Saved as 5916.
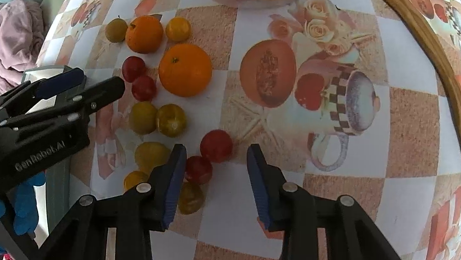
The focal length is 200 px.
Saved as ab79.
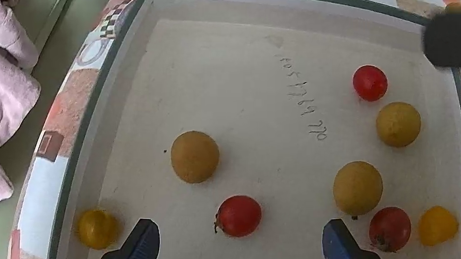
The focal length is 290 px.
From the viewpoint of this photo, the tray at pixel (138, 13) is 17 centimeters away.
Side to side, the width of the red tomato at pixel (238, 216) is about 2 centimeters.
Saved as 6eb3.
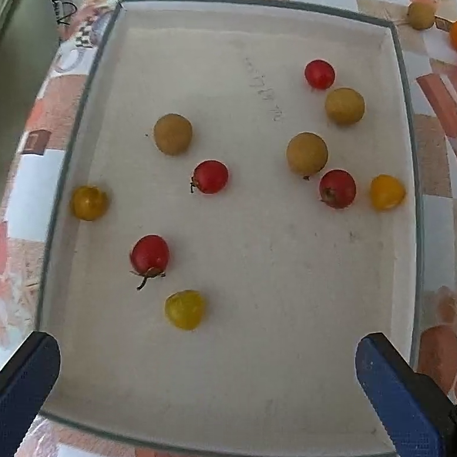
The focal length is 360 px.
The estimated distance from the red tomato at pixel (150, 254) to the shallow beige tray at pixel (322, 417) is 14 centimeters.
